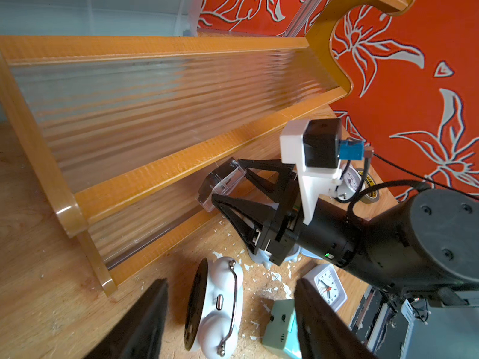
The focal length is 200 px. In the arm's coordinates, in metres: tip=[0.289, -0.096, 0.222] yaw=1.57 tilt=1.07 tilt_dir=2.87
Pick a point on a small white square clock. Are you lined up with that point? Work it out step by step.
Small white square clock: at (322, 277)
Spot straight below the gripper: (157, 295)
Error right in the image ≈ 0.272 m
Error up in the image ≈ 0.028 m
Image right, in the arm's axes = (cos(yaw), sin(yaw)) = (cos(1.57), sin(1.57)) = (0.001, 1.000)
Image up, in the arm's axes = (-sin(yaw), cos(yaw)) = (-1.000, 0.001)
Move = error right × image right + error up × image up = 0.272 × (0.001, 1.000) + 0.028 × (-1.000, 0.001) = (-0.028, 0.272) m
New position = tip + move = (0.289, -0.096) + (-0.028, 0.272) = (0.261, 0.176) m
Distance to move = √((-0.028)² + 0.272²) = 0.273 m
Lined up (within 0.02 m)? 0.273 ≥ 0.02, so no
